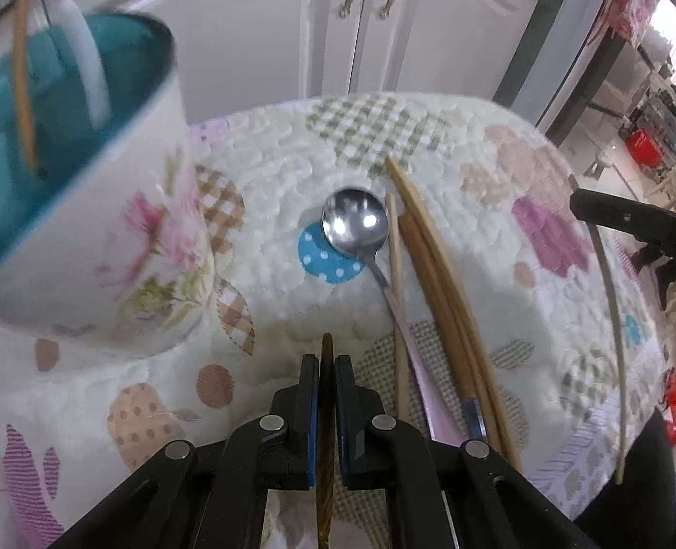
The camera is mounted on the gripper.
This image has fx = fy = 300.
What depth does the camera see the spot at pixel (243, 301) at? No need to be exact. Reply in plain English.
By my estimate, the spot at pixel (243, 301) is 153 mm from the camera.

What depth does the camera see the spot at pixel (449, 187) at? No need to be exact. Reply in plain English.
By my estimate, the spot at pixel (449, 187) is 210 mm from the camera.

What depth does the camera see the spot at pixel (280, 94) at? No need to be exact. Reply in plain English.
By my estimate, the spot at pixel (280, 94) is 449 mm from the camera.

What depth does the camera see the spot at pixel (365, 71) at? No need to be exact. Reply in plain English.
By my estimate, the spot at pixel (365, 71) is 471 mm from the camera.

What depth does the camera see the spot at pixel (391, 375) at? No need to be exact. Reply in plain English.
By my estimate, the spot at pixel (391, 375) is 144 mm from the camera.

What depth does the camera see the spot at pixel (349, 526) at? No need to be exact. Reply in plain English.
By my estimate, the spot at pixel (349, 526) is 107 mm from the camera.

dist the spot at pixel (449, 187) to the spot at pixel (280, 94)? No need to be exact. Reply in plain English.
Taking depth into account, the spot at pixel (449, 187) and the spot at pixel (280, 94) are 387 mm apart.

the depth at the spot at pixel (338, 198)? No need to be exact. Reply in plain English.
In this image, the depth of the spot at pixel (338, 198) is roughly 171 mm.

